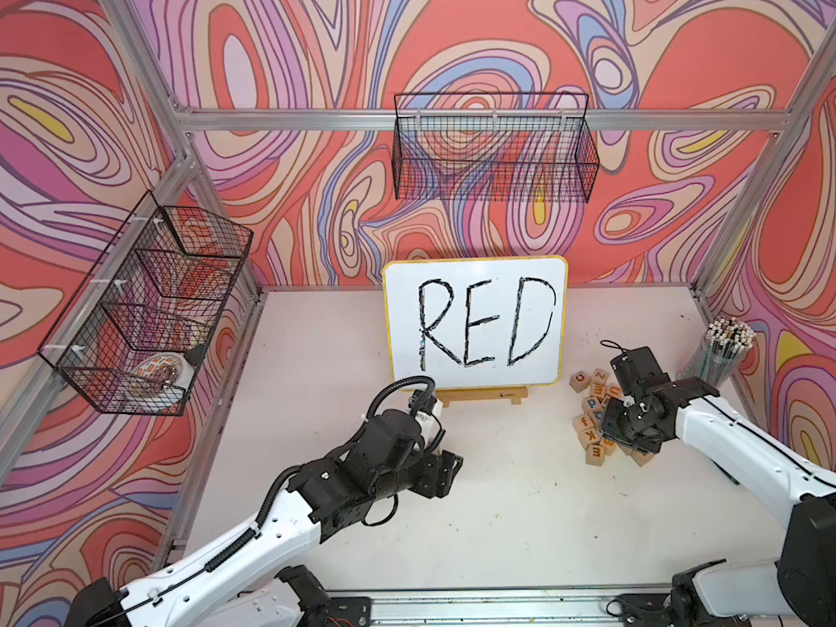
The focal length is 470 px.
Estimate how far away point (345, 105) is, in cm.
91.2
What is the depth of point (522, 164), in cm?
101.6
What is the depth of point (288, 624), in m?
0.61
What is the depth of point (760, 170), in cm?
100.0
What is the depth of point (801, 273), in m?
0.90
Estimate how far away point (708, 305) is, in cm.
124.3
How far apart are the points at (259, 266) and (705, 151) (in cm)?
108.1
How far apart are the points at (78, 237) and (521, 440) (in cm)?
82.5
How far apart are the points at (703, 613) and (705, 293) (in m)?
0.85
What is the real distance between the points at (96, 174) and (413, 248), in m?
0.64
